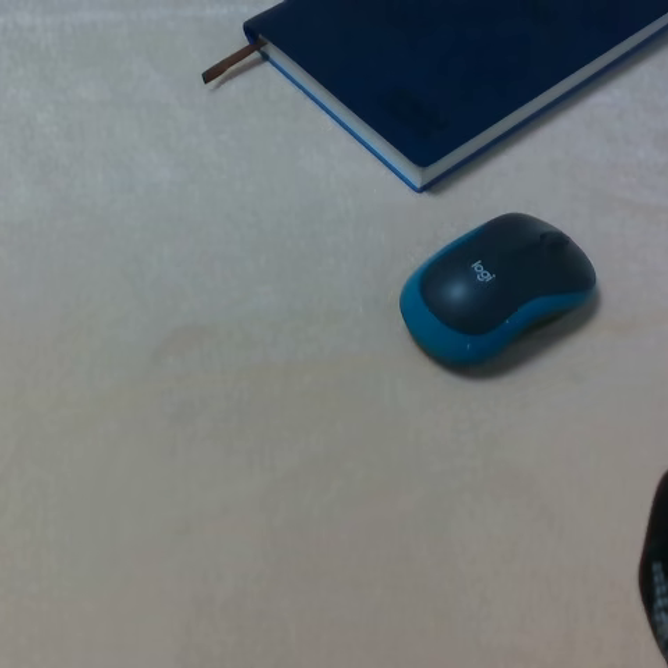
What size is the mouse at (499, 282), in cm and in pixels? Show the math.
Real size ≈ 8.7 cm
Edges: (412, 335), (571, 240)
Size in the image = √((571 − 412)² + (335 − 240)²) = 185 px
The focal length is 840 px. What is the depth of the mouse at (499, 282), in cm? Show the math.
Distance = focal length × real size ÷ size in the image = 840 × 8.7 ÷ 185 = 39.5 cm
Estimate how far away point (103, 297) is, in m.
0.419
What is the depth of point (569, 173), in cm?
45.2
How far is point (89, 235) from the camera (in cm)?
43.9
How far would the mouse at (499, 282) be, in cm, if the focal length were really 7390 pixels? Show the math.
Distance = focal length × real size ÷ size in the image = 7390 × 8.7 ÷ 185 = 347.5 cm
